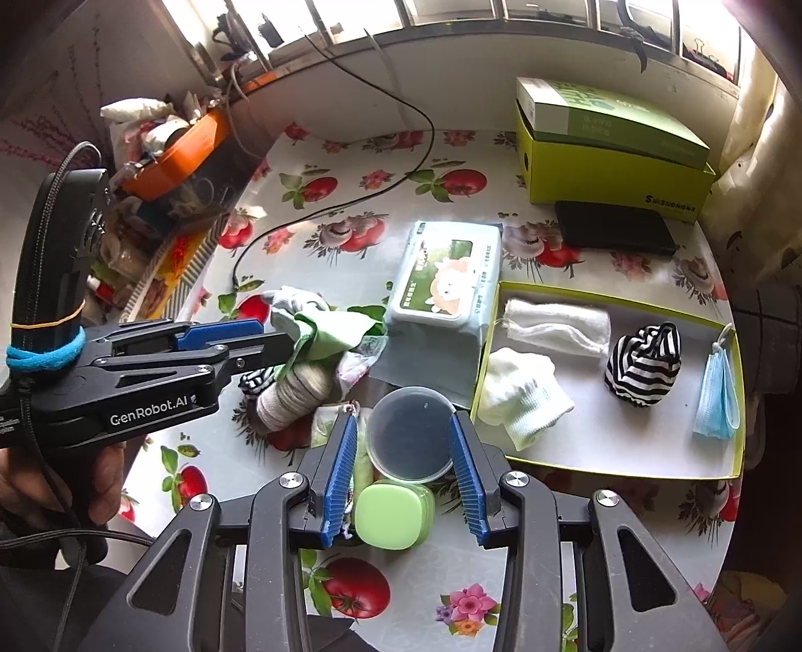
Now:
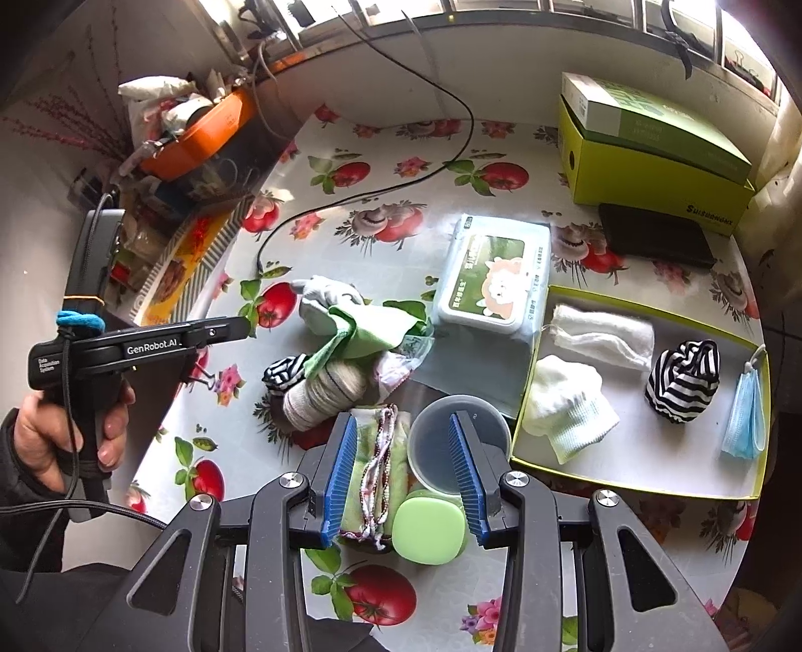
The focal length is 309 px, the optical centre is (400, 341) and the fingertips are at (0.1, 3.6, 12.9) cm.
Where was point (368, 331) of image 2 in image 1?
[328, 333]
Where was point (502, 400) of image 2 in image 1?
[454, 391]
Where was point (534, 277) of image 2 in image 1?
[481, 274]
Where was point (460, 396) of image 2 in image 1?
[413, 388]
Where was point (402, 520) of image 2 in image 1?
[363, 508]
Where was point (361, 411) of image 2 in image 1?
[327, 408]
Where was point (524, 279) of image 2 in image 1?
[471, 276]
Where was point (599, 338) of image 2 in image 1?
[551, 328]
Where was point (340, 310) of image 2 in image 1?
[303, 315]
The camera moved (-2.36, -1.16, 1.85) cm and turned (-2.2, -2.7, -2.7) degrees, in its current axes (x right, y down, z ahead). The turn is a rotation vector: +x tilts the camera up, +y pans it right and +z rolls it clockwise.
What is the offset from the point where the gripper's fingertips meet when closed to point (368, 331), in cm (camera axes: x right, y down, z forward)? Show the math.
Same point in image 1: (328, 333)
Lens distortion: too large to triangulate
Depth ≈ 24.9 cm
Right of the camera = (x − centre x) × depth / focal length = (368 − 400) × 24.9 / 309 = -2.6 cm
Down from the camera = (y − centre y) × depth / focal length = (331 − 341) × 24.9 / 309 = -0.8 cm
Offset = (right, down, depth) − fingertips = (-2.6, -0.8, 24.9) − (0.1, 3.6, 12.9) = (-2.7, -4.4, 12.0) cm
Between the fingers? no
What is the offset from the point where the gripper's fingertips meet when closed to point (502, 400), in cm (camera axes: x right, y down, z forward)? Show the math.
Same point in image 1: (454, 391)
Lens distortion: too large to triangulate
Depth ≈ 22.5 cm
Right of the camera ≈ 7.8 cm
Down from the camera ≈ 4.6 cm
Offset = (right, down, depth) − fingertips = (7.8, 4.6, 22.5) − (0.1, 3.6, 12.9) = (7.7, 1.0, 9.6) cm
Between the fingers? no
